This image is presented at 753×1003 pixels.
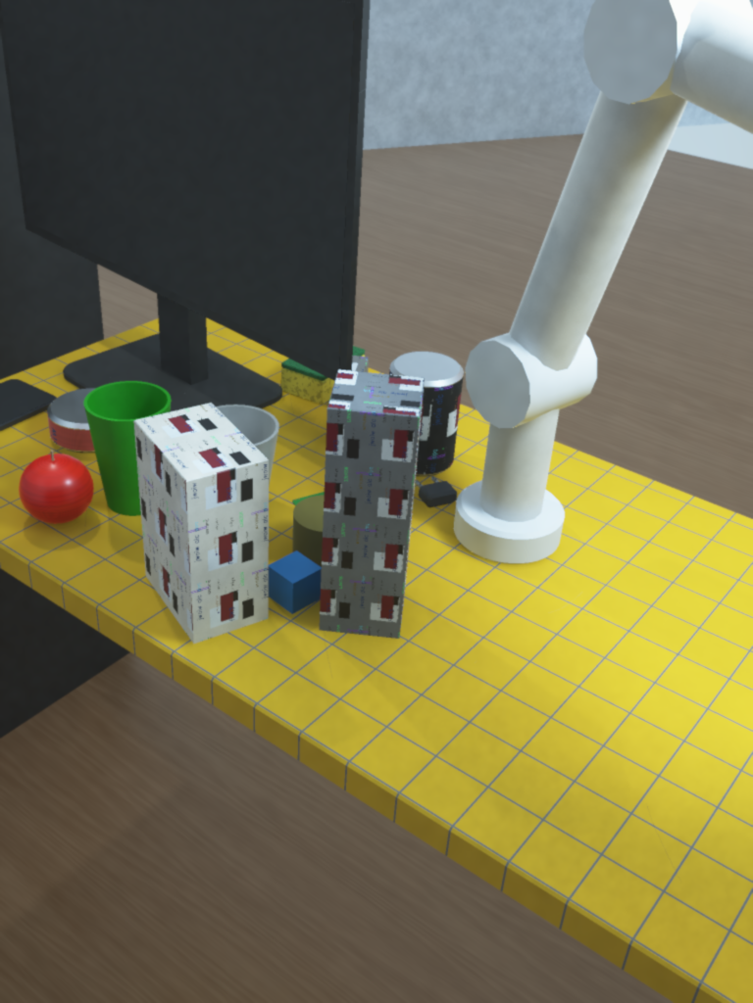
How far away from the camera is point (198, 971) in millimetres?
1449

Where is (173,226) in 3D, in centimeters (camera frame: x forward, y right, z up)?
(110.8, -21.2, 28.6)

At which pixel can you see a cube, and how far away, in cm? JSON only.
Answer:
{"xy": [294, 582], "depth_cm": 88.4}

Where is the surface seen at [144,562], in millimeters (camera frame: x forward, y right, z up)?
(949, -207, -55)

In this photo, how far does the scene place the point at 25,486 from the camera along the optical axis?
0.96 meters

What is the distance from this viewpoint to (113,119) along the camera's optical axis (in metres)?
1.11

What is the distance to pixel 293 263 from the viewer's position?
1.00 metres

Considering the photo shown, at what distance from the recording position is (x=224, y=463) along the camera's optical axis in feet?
2.62

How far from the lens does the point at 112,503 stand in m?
1.01

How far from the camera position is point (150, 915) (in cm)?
151.6

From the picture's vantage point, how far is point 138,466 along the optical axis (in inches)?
34.10

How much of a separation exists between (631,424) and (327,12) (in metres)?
2.10

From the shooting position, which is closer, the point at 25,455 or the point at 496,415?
the point at 496,415

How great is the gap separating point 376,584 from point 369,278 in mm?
2840

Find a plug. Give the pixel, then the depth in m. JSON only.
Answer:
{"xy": [436, 493], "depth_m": 1.043}

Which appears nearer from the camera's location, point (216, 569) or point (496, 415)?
point (216, 569)

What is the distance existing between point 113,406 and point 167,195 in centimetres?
24.6

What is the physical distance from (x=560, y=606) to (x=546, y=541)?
0.07 metres

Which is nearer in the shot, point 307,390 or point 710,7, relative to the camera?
point 710,7
